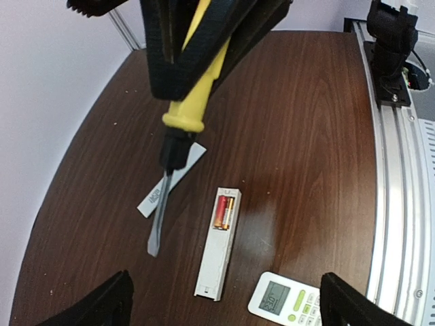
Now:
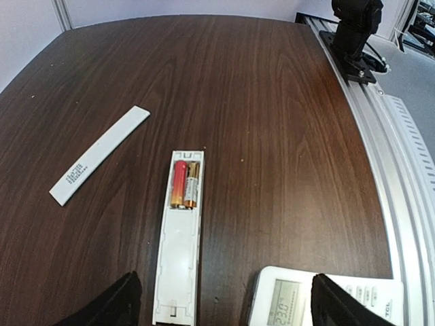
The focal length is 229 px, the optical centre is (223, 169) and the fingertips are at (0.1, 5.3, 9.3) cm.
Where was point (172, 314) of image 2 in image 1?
[205, 291]
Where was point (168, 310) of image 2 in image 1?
[204, 288]
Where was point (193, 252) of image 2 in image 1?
[222, 257]
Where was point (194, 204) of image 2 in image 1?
[228, 227]
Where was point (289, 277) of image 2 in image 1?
[280, 281]
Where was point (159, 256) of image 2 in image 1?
[203, 256]
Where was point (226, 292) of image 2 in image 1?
[241, 283]
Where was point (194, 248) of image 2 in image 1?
[223, 254]
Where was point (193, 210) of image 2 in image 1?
[226, 231]
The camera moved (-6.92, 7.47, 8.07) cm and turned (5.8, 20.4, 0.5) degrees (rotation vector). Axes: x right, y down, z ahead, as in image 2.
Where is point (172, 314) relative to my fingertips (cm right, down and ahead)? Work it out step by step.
In image 1: (205, 291)
Lens distortion: too large to triangulate
Estimated depth ≈ 13.5 cm
Right of the camera ≈ -3.6 cm
Down from the camera ≈ 10.1 cm
From the fingertips = (right, down, depth) - fingertips = (-3.6, 10.1, 13.5) - (0.1, 5.3, 9.3) = (-3.7, 4.8, 4.2) cm
If I closed now, would that point be between the fingertips? no
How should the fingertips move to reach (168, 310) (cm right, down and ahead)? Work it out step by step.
In image 1: (204, 288)
Lens distortion: too large to triangulate
Estimated depth ≈ 13.5 cm
Right of the camera ≈ -3.8 cm
Down from the camera ≈ 9.8 cm
From the fingertips = (right, down, depth) - fingertips = (-3.8, 9.8, 13.5) - (0.1, 5.3, 9.3) = (-3.9, 4.5, 4.2) cm
If I closed now, would that point be between the fingertips? no
